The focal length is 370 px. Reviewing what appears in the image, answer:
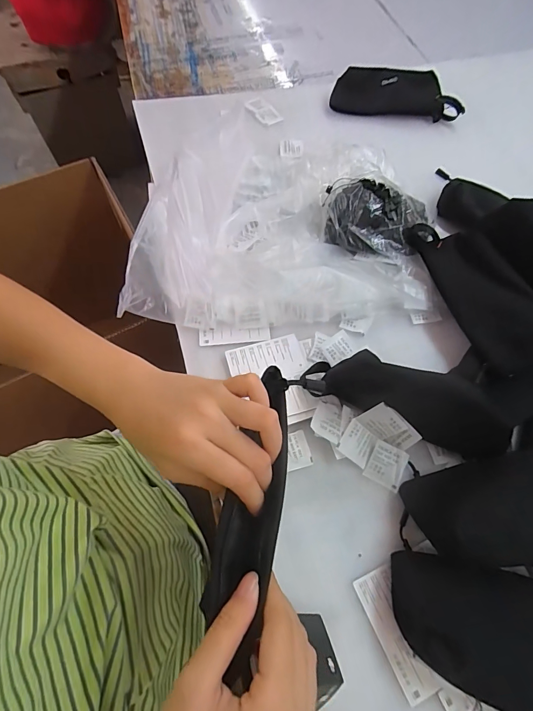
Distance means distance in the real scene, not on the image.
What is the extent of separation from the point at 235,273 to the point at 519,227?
13.66 inches

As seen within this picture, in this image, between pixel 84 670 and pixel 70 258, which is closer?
pixel 84 670

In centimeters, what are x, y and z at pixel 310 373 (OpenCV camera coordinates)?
(5.2, 2.1, 43.8)

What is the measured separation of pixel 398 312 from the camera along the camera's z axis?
48.2 cm

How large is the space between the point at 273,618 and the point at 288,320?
1.088 ft

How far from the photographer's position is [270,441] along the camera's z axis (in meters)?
0.234

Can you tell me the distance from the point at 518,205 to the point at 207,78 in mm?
630

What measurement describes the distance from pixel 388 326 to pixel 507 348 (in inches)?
5.25

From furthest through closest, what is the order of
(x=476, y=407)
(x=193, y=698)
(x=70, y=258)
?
(x=70, y=258)
(x=476, y=407)
(x=193, y=698)

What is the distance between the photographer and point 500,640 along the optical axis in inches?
11.62

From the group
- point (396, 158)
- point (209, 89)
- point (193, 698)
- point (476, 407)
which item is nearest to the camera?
point (193, 698)

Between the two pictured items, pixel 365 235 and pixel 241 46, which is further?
pixel 241 46

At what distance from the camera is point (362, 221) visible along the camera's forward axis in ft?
1.617

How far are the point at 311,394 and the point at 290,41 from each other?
0.813 metres

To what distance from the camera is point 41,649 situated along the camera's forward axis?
236 millimetres

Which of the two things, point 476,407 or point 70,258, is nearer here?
point 476,407

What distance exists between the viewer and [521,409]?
40.0 cm

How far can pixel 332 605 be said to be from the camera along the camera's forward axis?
34.3cm

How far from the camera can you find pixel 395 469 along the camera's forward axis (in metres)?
0.391

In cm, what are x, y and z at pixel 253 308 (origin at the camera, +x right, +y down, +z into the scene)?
(-1.6, -5.9, 46.2)

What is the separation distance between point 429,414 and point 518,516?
0.108 metres

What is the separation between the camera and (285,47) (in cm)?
78.8

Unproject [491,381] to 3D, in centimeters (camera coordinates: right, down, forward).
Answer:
(25.1, 2.9, 41.3)
